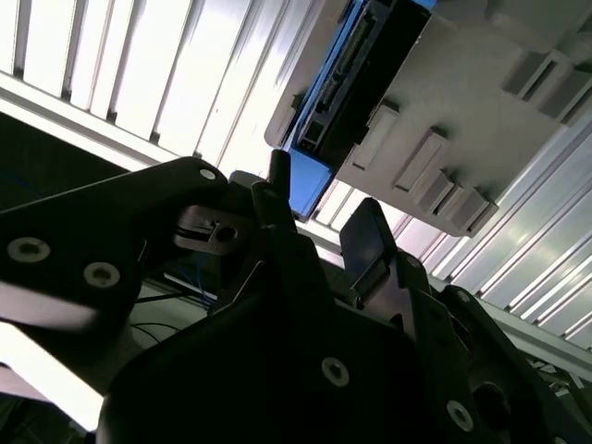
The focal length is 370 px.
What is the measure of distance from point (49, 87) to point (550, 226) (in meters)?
0.463

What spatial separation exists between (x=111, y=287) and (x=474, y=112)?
297 millimetres

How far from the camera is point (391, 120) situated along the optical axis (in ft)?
0.939

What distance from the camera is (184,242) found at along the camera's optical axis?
0.103m

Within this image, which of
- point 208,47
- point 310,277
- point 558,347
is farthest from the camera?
point 558,347

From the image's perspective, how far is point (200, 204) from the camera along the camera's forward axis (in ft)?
0.335

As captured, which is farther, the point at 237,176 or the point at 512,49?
the point at 512,49

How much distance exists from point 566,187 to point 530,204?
0.031m

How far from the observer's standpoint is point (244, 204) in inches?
4.38

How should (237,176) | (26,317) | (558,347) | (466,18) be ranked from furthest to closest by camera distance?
(558,347) > (466,18) > (237,176) > (26,317)

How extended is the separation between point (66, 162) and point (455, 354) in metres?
1.451

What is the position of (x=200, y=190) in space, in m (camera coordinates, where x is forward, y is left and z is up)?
(0.102, 0.026, 0.008)

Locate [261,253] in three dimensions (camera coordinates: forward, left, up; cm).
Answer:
(9.3, 0.9, -0.9)

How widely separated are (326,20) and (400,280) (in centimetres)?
22.2

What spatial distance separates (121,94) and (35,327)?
29.2 centimetres

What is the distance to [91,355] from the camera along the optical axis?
0.064 metres

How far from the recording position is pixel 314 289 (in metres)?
0.081

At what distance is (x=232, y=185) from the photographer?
0.116 m

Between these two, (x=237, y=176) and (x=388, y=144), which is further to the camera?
(x=388, y=144)

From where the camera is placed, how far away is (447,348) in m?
0.082

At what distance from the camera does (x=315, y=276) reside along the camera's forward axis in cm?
8.5

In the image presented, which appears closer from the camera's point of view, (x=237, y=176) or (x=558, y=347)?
(x=237, y=176)

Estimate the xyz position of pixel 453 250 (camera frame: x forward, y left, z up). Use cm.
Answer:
(35.9, -15.6, -3.0)
